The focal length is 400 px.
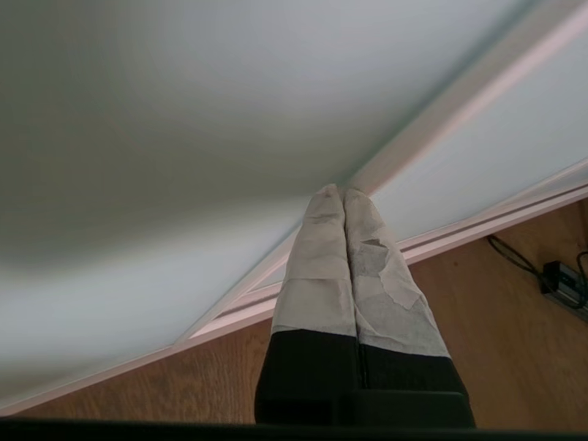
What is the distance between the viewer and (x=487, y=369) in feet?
3.302

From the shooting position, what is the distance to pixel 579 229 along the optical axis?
1273 mm

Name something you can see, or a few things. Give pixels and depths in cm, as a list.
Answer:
- black power adapter (577, 294): 108.4 cm

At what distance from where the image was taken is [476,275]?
110.4 centimetres

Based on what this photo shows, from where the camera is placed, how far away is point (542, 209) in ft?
3.934

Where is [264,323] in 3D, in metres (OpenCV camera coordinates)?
(-0.062, 0.217, 0.830)

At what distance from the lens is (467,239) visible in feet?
3.691

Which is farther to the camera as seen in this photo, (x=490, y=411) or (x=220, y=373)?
(x=490, y=411)

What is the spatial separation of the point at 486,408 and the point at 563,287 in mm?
416

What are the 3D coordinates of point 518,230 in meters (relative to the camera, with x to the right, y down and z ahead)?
(0.697, 0.031, 1.199)

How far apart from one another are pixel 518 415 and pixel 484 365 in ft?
0.465

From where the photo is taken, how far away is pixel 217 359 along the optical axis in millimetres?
768

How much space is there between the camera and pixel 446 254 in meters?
1.118

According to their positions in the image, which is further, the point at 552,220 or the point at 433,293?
the point at 552,220

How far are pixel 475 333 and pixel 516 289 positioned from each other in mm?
203

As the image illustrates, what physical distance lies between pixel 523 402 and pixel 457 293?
0.314 m

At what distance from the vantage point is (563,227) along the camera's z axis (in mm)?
1254

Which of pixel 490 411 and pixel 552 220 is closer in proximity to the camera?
pixel 490 411
